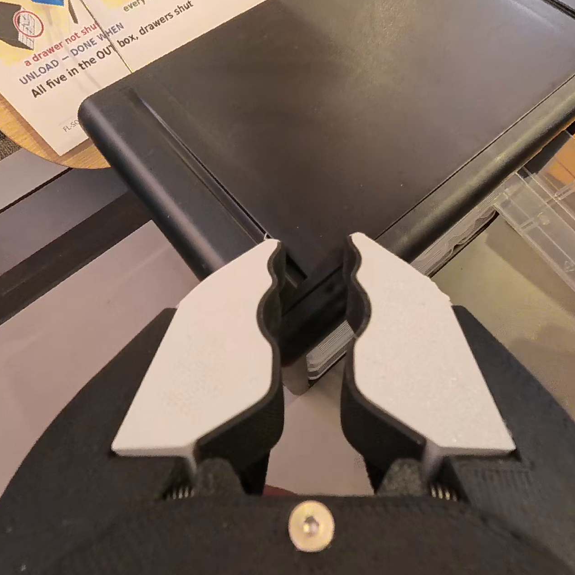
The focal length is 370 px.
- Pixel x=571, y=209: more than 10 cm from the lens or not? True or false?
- True.
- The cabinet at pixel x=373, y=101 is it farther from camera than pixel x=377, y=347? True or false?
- True.
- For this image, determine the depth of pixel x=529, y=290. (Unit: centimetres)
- 34.9 cm.
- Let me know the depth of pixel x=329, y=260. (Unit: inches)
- 5.6 in.
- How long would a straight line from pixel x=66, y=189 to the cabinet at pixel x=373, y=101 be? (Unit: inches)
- 15.1 in.
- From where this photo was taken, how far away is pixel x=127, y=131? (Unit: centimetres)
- 17.2 cm.
